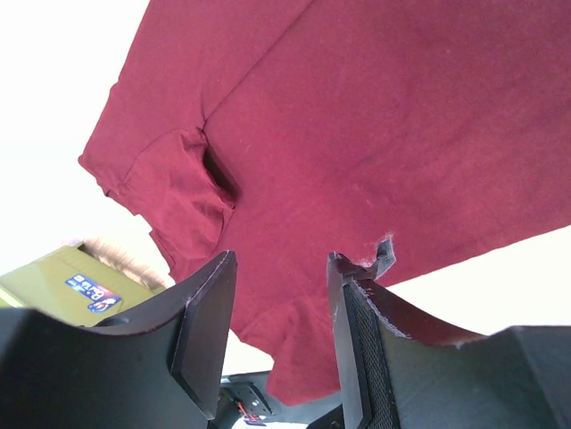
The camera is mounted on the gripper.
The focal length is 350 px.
closer to viewer point (88, 289) vs point (250, 103): Point (250, 103).
point (216, 29) rearward offset from point (465, 181): 2.1 in.
greater camera distance (point (308, 37), point (128, 299)): Point (128, 299).
lens-to-point (64, 89) distance: 19.4 in.
point-to-point distance point (64, 89)–point (250, 103): 13.2 in.
Euclidean point (128, 299)–point (216, 29): 17.4 in.
real distance point (465, 181) to point (308, 37): 6.4 in.
